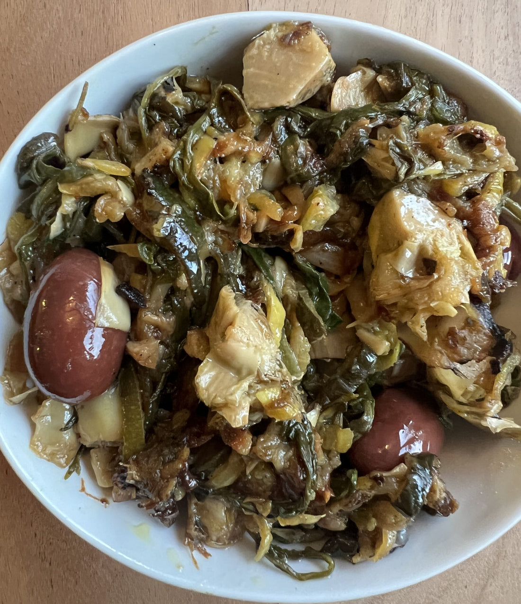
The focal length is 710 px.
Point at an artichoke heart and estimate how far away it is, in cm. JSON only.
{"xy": [419, 259], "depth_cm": 12.2}
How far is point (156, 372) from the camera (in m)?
0.129
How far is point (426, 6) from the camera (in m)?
0.150
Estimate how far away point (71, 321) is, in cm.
11.7
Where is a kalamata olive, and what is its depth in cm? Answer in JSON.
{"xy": [75, 327], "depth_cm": 11.7}
